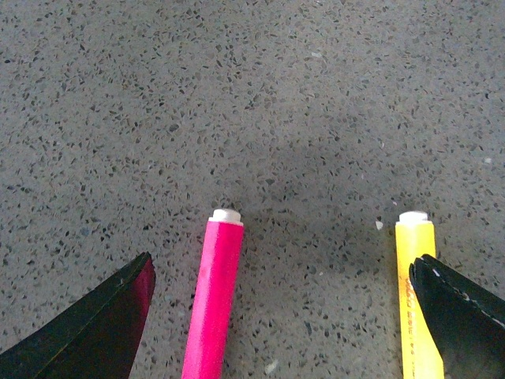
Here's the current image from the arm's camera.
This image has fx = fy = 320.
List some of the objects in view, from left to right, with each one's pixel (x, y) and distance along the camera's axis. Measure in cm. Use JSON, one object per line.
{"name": "pink marker", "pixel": [213, 300], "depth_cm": 12.6}
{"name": "yellow marker", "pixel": [414, 233], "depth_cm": 13.1}

